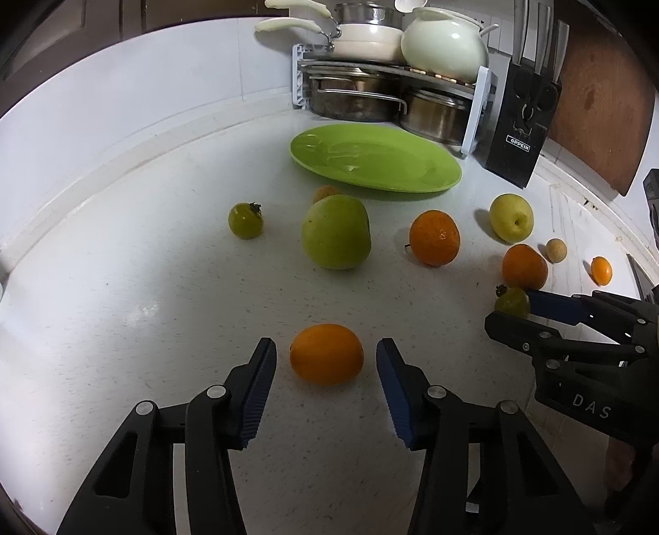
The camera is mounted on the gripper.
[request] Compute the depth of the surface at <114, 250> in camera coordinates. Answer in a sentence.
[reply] I'd estimate 19.2 cm.
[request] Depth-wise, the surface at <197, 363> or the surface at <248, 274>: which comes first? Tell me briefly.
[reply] the surface at <197, 363>
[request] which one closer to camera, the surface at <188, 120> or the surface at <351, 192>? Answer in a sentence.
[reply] The nearer one is the surface at <351, 192>.
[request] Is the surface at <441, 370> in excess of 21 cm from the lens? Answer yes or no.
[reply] no
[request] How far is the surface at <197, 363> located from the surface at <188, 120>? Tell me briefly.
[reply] 44.3 cm
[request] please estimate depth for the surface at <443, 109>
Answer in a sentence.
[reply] It's 35.7 cm away.
